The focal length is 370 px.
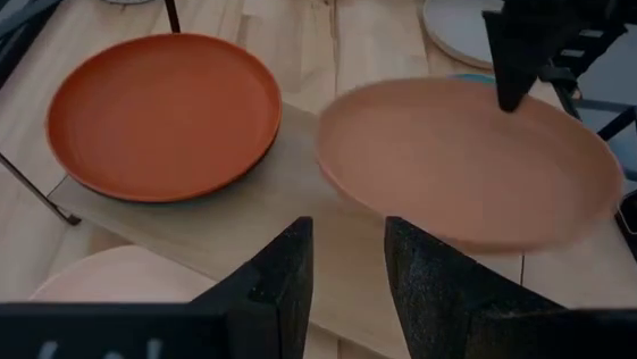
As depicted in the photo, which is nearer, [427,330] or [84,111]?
[427,330]

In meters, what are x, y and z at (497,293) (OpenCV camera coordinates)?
(0.031, 0.020, 0.063)

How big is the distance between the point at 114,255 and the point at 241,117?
16.3 cm

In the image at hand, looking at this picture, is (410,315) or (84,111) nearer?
(410,315)

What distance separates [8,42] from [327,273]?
0.457 meters

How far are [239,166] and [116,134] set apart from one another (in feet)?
0.356

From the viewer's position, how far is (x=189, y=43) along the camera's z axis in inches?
13.89

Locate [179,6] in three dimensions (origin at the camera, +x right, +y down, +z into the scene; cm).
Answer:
(-20.2, -25.2, 52.9)

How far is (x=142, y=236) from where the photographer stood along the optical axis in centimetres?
29.6

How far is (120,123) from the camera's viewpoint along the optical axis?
31.9 centimetres

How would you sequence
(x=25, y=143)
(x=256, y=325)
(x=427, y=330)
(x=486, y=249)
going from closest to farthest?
(x=256, y=325) < (x=427, y=330) < (x=486, y=249) < (x=25, y=143)

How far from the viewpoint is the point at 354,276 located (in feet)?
0.979

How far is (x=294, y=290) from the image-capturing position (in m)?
0.072

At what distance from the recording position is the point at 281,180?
33.9 cm

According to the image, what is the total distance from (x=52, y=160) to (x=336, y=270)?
0.309 m

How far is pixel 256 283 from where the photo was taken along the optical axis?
0.219 ft

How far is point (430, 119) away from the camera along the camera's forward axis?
301 mm

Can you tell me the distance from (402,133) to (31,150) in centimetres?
37.3

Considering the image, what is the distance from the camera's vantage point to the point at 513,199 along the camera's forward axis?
0.782ft

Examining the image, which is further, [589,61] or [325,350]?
[589,61]

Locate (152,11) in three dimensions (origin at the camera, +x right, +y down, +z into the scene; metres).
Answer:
(-0.236, -0.239, 0.517)

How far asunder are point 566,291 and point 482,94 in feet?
0.751

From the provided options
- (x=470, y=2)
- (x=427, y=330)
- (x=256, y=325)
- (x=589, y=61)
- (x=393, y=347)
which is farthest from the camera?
(x=589, y=61)
